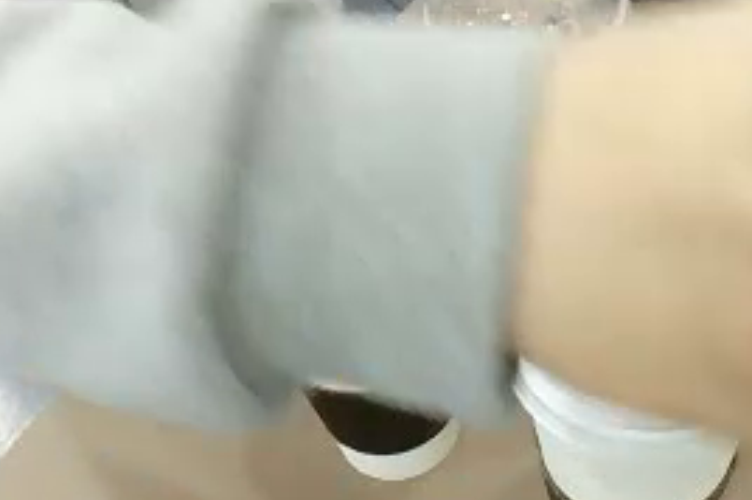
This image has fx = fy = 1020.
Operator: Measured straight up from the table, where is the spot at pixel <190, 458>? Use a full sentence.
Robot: Relative to the table, the height of the spot at pixel <190, 458> is 0 mm.
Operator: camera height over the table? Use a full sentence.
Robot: The lens's height over the table is 424 mm.
